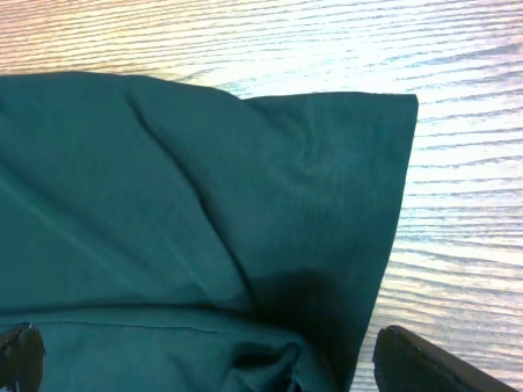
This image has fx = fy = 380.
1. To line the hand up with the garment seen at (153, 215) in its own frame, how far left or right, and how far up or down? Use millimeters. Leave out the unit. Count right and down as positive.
[-43, 55]
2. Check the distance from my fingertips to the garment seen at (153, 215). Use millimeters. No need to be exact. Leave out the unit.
202
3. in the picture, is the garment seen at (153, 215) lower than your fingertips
no
